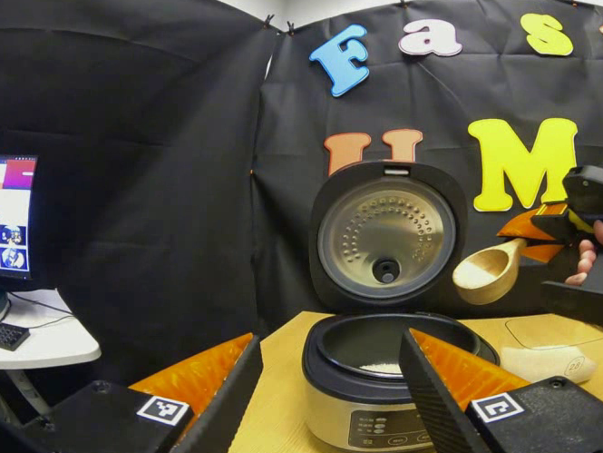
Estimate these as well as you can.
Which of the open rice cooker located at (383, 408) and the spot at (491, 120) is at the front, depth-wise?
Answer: The open rice cooker located at (383, 408).
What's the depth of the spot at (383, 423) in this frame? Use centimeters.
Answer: 18.1cm.
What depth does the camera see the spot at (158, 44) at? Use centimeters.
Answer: 68.4cm.
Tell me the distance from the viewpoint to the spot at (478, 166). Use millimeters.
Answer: 659mm.
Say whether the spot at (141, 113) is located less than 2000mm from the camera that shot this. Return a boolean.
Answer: True
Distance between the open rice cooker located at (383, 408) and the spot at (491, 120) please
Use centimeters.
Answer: 81.6cm.
